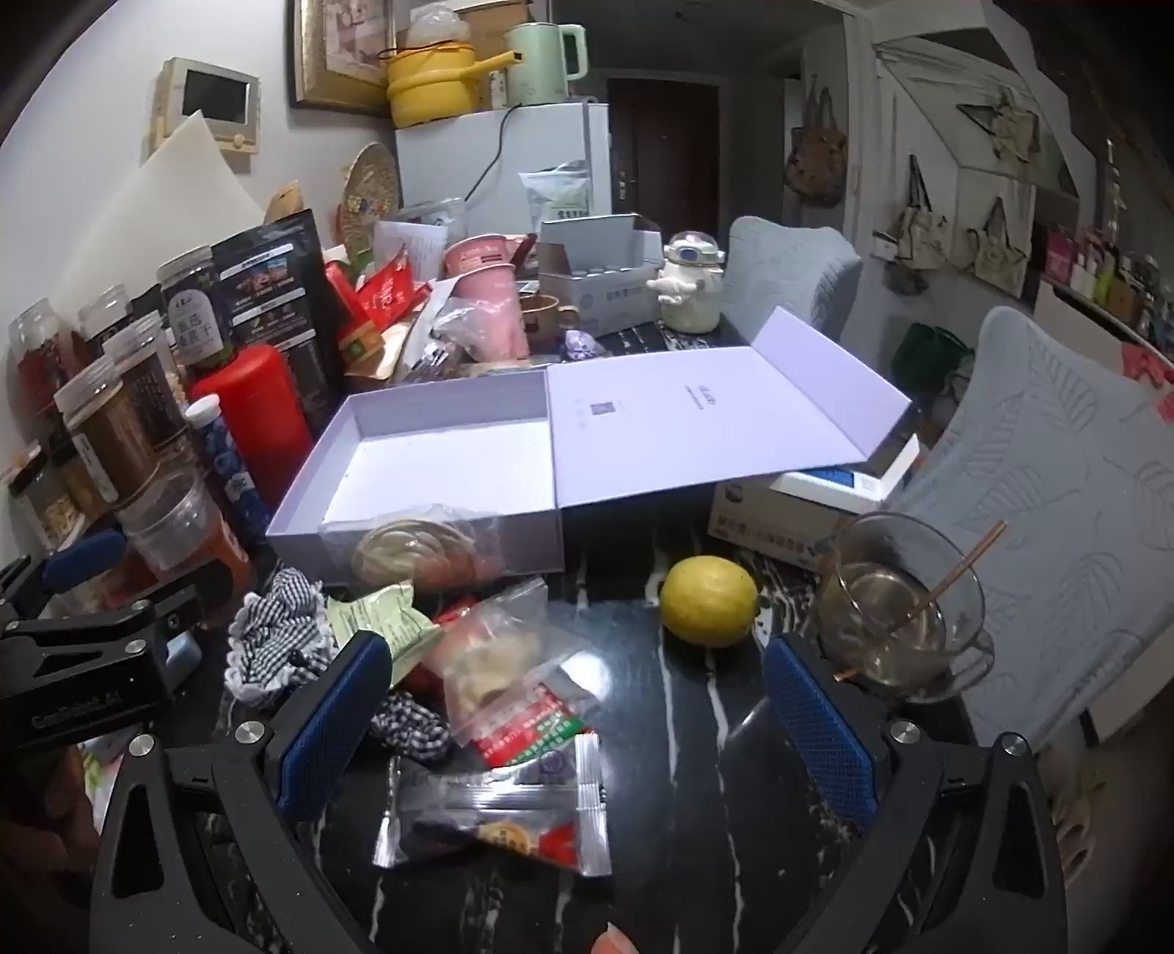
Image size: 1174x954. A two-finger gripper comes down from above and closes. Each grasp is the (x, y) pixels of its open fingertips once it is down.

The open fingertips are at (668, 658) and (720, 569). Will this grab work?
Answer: Yes

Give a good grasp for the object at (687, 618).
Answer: [[647, 594], [760, 641]]

